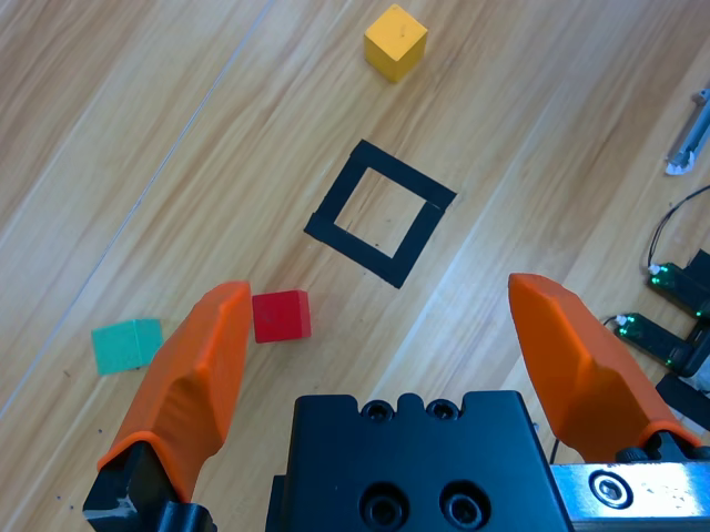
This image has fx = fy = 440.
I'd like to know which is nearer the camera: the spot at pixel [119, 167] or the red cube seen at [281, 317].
the red cube seen at [281, 317]

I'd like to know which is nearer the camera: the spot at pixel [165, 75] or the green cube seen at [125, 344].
the green cube seen at [125, 344]

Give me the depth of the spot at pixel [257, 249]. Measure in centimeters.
41cm

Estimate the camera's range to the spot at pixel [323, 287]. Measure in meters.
0.40m

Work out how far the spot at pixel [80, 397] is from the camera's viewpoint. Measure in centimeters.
41cm

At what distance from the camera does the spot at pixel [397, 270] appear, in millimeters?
394mm

